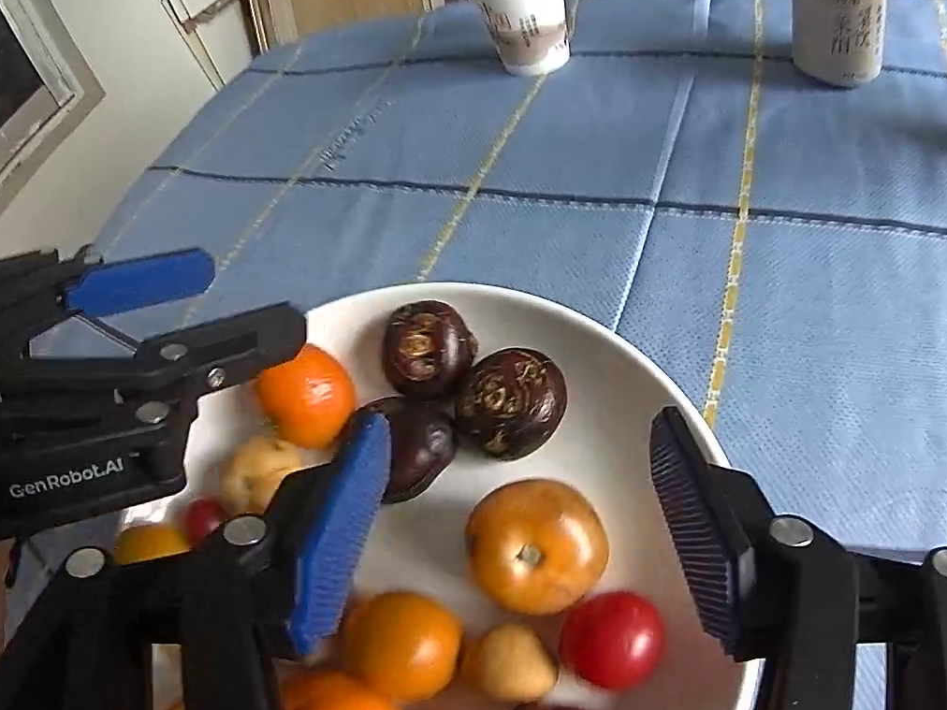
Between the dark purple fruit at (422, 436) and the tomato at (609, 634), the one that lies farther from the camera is the dark purple fruit.
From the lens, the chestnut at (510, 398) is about 20.5 cm away.
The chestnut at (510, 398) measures 3.9 cm across.
